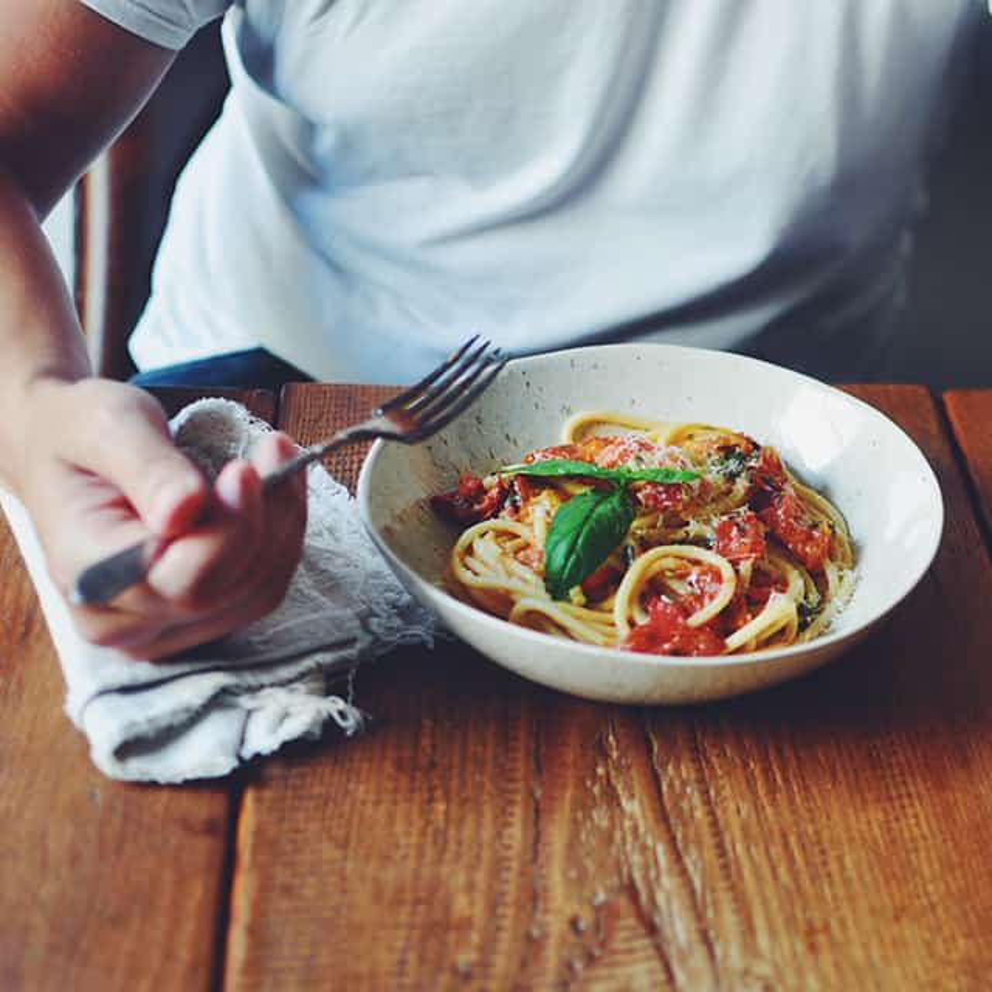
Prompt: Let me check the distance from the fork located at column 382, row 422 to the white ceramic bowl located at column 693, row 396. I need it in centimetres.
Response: 15.7 cm

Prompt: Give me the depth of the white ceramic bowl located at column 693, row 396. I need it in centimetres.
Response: 84.4 cm

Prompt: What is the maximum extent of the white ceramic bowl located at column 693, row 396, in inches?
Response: 9.0 in

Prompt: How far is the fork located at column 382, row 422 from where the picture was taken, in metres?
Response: 0.749 m

